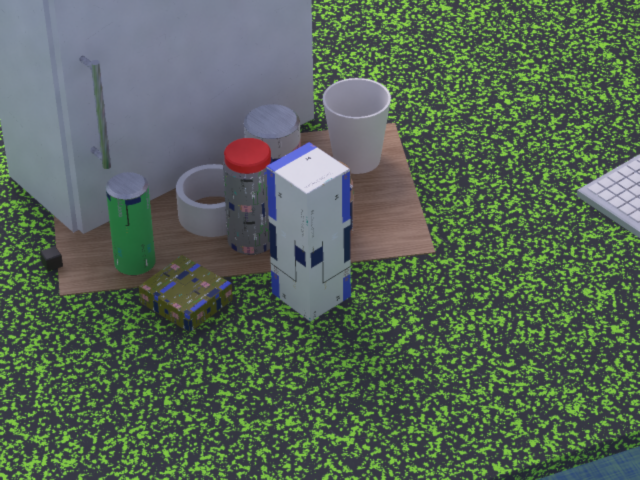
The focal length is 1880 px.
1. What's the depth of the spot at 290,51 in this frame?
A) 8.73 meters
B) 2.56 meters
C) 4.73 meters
B) 2.56 meters
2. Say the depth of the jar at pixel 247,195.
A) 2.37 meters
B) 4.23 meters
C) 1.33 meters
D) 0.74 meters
A) 2.37 meters
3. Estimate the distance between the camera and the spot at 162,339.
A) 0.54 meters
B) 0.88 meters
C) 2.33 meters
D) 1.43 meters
C) 2.33 meters
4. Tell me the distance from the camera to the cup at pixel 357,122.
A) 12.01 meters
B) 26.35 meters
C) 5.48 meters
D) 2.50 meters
D) 2.50 meters
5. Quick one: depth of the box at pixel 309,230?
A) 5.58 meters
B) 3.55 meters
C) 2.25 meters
C) 2.25 meters
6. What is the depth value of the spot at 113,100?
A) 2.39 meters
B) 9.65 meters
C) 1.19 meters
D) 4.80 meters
A) 2.39 meters
